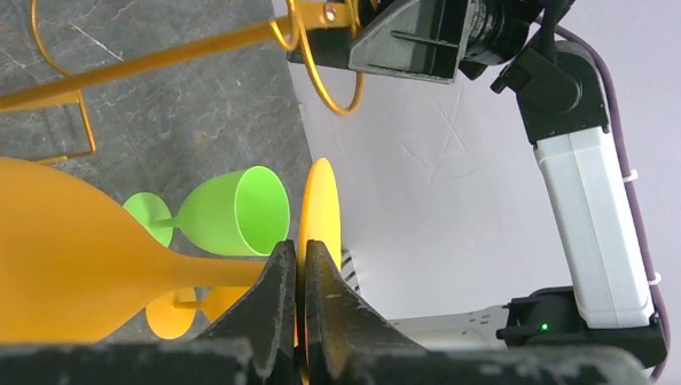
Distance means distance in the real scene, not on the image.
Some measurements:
Q: distance from the spot at <533, 237> to the spot at <657, 32>?
A: 326 millimeters.
Q: Guess how far the spot at <443, 382> is from the lens.
A: 33 millimeters.
Q: Estimate the depth separation of the spot at <533, 237> relative to the spot at <415, 33>.
A: 493 millimeters.
Q: depth from camera for the spot at <657, 32>
A: 656 millimeters.
